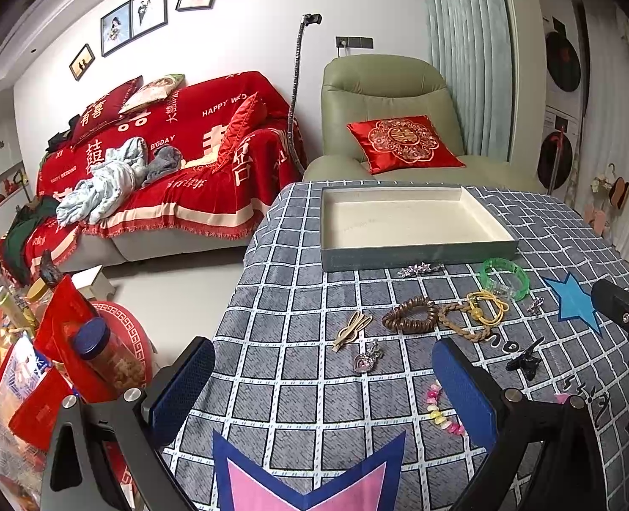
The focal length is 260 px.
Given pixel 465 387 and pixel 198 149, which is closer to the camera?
pixel 465 387

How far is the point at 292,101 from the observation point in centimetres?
82.6

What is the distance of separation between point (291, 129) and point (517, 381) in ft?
3.201

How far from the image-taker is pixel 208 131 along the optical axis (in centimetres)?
135.4

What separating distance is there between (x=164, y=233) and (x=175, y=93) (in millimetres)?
999

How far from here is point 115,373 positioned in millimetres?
354

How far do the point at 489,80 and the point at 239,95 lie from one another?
4.563ft

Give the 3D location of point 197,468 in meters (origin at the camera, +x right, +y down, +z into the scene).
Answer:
(-0.096, 0.169, 0.141)

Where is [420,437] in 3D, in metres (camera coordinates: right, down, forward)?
(0.080, 0.140, 0.153)

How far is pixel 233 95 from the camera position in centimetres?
130.4

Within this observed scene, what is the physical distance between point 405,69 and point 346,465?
5.206 ft

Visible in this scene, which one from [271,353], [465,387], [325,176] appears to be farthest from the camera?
[325,176]

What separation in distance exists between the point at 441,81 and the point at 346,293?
1513 millimetres

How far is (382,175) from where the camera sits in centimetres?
92.1

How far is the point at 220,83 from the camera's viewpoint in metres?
1.278

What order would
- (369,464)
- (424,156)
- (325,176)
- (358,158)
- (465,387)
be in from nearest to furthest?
(465,387)
(369,464)
(325,176)
(424,156)
(358,158)

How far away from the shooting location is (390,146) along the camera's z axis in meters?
0.964

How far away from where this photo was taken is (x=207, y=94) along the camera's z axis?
1290 mm

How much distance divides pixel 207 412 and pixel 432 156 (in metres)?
1.089

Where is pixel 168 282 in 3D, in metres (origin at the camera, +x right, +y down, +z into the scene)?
(-0.770, 0.139, 1.219)

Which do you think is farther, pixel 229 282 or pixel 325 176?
pixel 229 282

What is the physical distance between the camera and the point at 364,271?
0.324 meters

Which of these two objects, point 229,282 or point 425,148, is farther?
point 229,282
